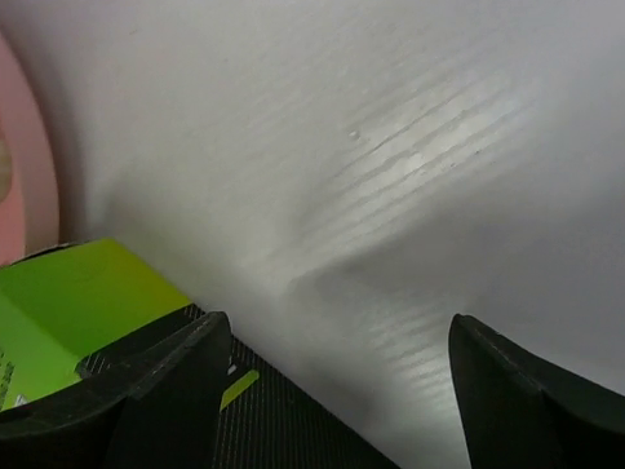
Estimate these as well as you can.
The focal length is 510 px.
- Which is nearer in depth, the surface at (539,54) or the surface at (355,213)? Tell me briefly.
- I'd say the surface at (539,54).
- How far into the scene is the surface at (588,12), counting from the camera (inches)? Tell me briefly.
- That's 5.0 inches.
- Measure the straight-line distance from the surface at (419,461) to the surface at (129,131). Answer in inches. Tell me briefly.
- Just about 6.2 inches.
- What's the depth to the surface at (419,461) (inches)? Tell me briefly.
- 6.7 inches or so.
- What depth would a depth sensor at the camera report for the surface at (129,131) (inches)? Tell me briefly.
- Close to 7.6 inches.
